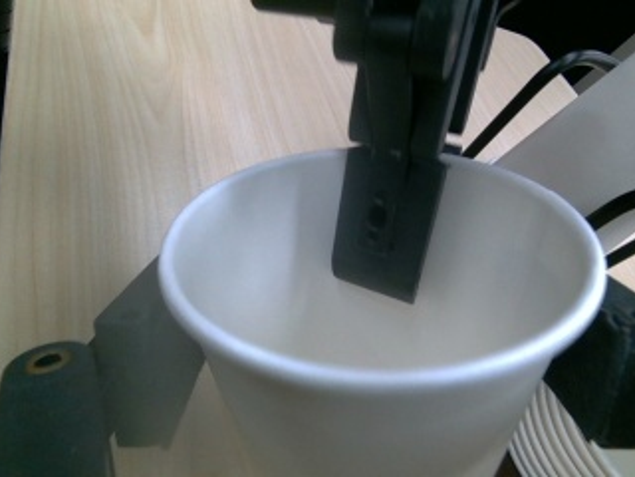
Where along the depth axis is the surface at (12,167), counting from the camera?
approx. 19.1 centimetres

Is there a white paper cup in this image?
yes

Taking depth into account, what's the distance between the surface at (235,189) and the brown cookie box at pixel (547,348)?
I don't see the brown cookie box anywhere in the frame.

